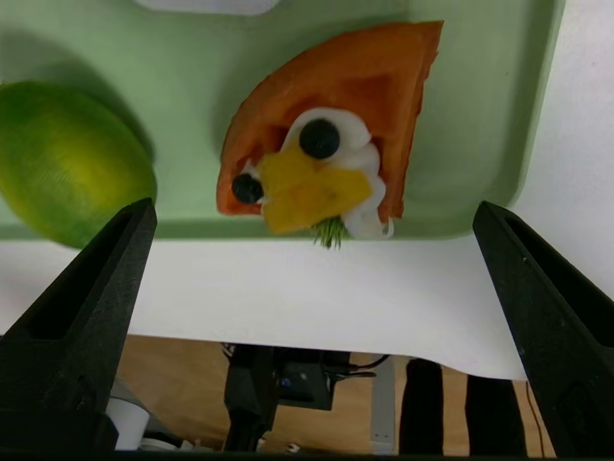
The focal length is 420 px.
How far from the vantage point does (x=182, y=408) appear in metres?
2.356

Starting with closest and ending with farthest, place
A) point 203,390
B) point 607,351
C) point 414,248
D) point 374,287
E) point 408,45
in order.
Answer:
point 607,351
point 408,45
point 414,248
point 374,287
point 203,390

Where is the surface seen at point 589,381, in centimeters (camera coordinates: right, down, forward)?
(4.9, 2.6, 7.5)

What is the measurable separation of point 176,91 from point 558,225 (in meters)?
0.192

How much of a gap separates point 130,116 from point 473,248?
0.190m

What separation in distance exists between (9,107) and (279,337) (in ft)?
0.779

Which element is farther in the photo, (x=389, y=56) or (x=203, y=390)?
(x=203, y=390)

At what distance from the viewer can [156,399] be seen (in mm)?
2324

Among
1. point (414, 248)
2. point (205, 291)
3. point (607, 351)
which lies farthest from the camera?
point (205, 291)

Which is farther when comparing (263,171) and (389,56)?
(263,171)

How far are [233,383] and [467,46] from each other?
37.5 centimetres

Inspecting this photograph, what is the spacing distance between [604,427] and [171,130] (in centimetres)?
19.4

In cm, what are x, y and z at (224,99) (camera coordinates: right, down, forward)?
(-3.8, -5.9, 18.6)

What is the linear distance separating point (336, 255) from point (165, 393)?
2.308 meters

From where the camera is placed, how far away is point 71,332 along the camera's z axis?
71 mm

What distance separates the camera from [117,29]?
17.0 cm

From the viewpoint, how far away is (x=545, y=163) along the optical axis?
0.185 metres

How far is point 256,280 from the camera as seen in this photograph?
0.280 m

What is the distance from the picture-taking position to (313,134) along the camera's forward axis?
0.449ft

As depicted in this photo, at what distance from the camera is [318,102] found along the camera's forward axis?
14.0cm

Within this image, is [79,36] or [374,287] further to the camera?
[374,287]

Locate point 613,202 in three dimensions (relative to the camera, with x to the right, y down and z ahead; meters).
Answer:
(0.135, -0.013, 0.193)

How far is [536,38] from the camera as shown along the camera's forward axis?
5.89 inches
